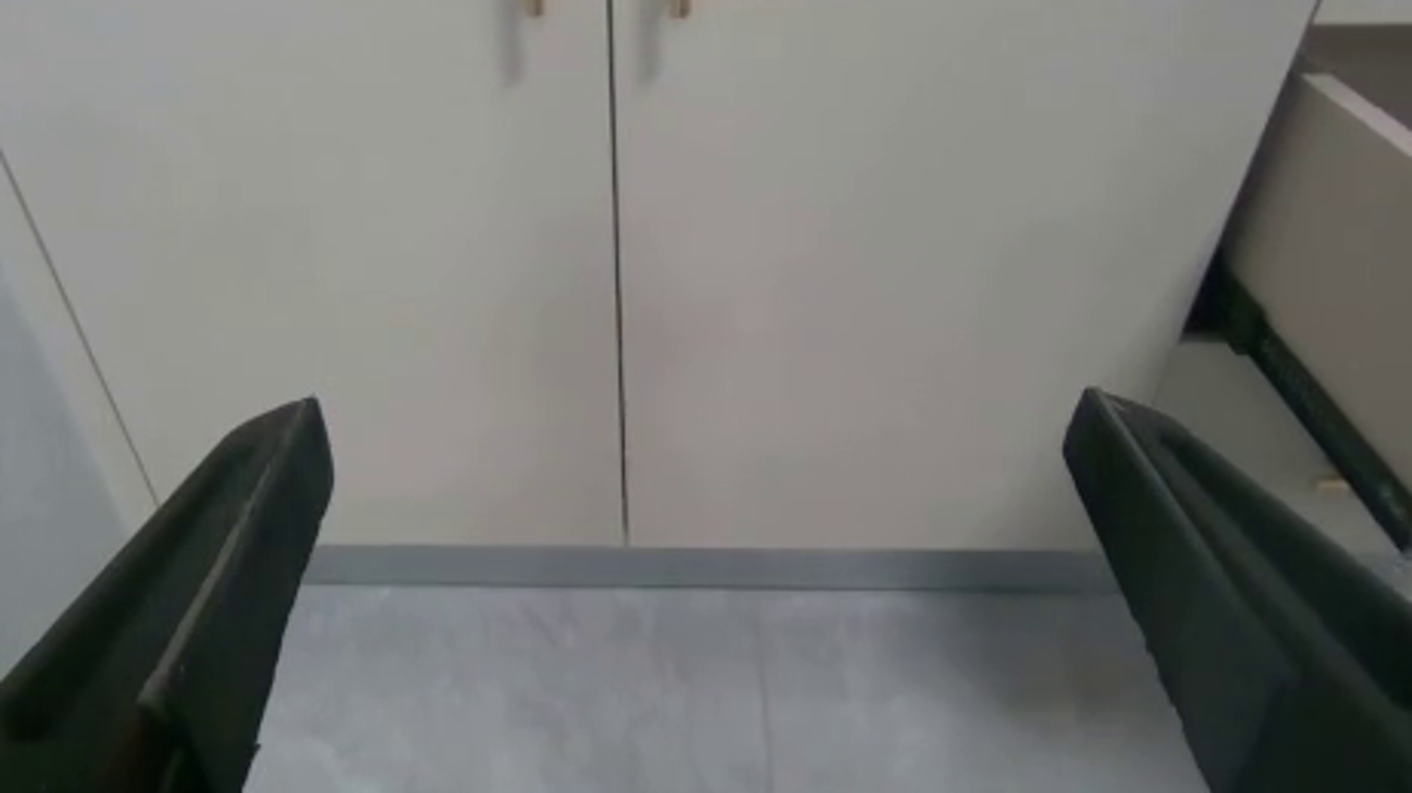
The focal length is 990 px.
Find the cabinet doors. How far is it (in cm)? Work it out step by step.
Position in the image: (595, 188)
Edge pixels: (32, 228), (614, 228)
Span in the image = 614 - 32 = 582 px
Real span: about 41.8 cm
Depth = focal length * real span / span in the image = 990 * 41.8 / 582 = 71.1 cm
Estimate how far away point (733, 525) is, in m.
0.916
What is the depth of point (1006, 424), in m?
0.825
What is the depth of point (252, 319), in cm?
75.4
